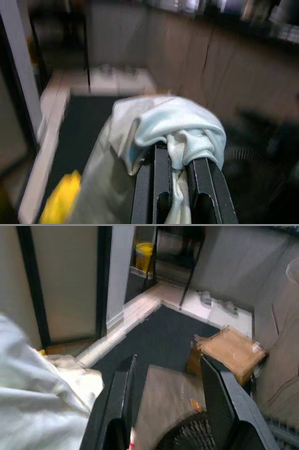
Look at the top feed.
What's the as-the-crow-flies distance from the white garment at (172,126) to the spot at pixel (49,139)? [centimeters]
About 119.1 centimeters
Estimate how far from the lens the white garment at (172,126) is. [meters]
About 0.086 meters
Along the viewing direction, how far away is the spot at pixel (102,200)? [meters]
About 0.118 meters
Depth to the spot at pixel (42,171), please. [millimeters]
About 943 millimeters
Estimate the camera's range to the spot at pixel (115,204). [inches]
About 4.3 inches
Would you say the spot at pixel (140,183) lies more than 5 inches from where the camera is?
No
